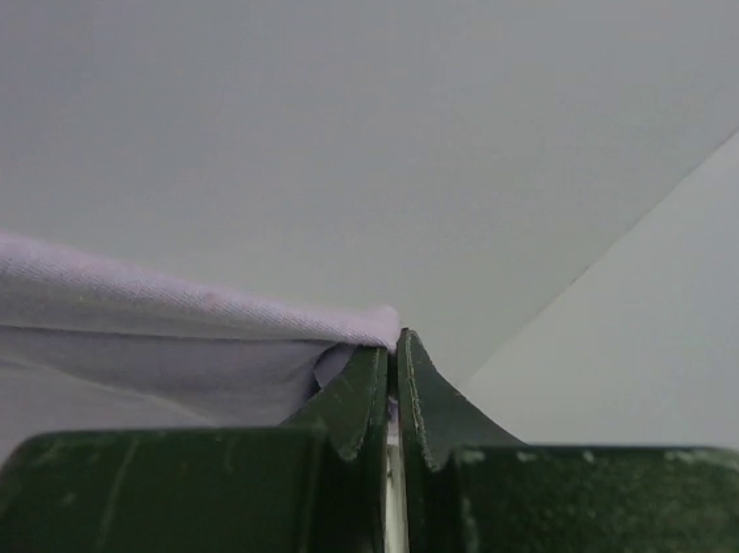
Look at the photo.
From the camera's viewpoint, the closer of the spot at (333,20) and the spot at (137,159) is the spot at (333,20).
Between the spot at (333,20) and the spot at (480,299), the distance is 29 centimeters.
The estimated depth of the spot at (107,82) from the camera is 31 centimeters.
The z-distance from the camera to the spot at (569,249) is 46 centimeters.
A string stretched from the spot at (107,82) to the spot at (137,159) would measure 5 centimeters.
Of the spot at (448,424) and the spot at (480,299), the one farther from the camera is the spot at (480,299).
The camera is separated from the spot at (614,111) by 36 centimeters.
